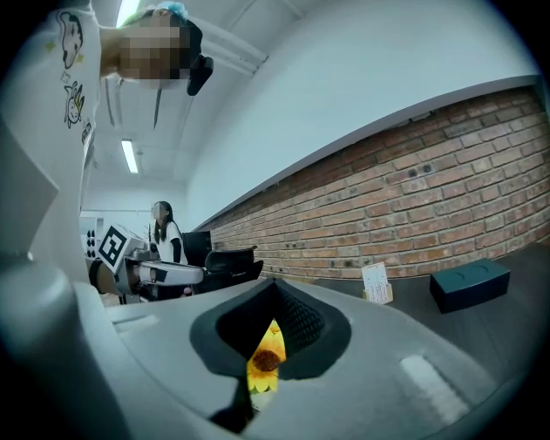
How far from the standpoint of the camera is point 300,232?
810mm

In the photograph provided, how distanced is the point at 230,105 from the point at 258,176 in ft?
4.067

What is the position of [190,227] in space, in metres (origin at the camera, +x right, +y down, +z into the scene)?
(-1.945, 0.191, 2.748)

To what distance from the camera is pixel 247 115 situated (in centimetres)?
98.1

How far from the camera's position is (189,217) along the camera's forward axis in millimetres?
2806

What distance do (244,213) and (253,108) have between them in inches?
37.98

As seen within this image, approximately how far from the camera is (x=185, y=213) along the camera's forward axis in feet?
10.190

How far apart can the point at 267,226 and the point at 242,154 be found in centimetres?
63.8

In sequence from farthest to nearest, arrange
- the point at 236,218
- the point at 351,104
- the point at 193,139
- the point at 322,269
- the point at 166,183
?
the point at 166,183 > the point at 193,139 > the point at 236,218 > the point at 322,269 > the point at 351,104

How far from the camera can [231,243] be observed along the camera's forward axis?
4.935 feet

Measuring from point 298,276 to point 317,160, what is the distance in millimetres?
714

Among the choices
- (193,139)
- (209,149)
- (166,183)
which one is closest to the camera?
(209,149)

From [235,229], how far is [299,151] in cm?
106.1

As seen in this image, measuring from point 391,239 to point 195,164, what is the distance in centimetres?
318.8

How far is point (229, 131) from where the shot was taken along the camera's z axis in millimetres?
1241

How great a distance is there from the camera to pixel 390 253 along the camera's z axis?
0.459 metres

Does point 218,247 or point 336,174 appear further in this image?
point 218,247

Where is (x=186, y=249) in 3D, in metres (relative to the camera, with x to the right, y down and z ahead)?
(-1.115, 0.383, 1.485)

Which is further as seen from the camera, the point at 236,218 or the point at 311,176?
the point at 236,218

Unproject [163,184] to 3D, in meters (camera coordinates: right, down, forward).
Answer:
(-2.944, -0.921, 2.808)

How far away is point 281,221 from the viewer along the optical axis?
3.034 ft

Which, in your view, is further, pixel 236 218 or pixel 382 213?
pixel 236 218

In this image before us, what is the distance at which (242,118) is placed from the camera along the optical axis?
1047mm
